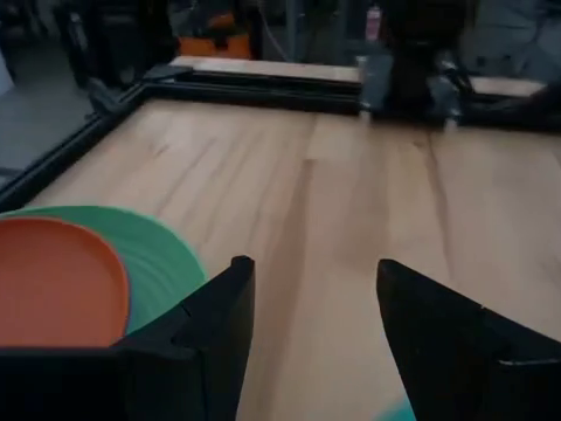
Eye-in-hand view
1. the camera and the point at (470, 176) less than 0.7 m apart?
Yep.
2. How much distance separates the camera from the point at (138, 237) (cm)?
29.0 cm.
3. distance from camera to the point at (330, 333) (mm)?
257 mm.
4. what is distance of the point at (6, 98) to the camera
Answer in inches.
102.7 in.
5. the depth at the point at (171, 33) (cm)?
260.2 cm.
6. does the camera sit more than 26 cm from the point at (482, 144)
Yep.
